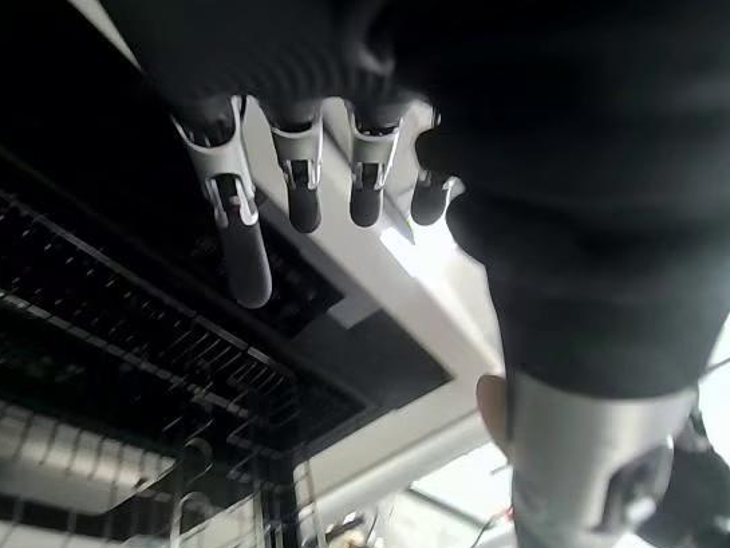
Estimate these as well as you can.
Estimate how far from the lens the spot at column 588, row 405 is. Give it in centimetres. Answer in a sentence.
From the lens, the spot at column 588, row 405 is about 8.5 centimetres away.
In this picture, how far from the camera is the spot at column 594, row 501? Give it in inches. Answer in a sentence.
Along the camera's viewing axis, the spot at column 594, row 501 is 4.0 inches out.
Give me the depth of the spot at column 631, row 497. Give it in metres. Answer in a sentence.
In this image, the depth of the spot at column 631, row 497 is roughly 0.095 metres.
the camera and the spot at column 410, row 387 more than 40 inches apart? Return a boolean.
false
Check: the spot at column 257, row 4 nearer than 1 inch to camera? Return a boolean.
false
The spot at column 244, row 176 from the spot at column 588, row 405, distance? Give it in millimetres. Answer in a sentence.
The Euclidean distance from the spot at column 244, row 176 to the spot at column 588, row 405 measures 100 millimetres.
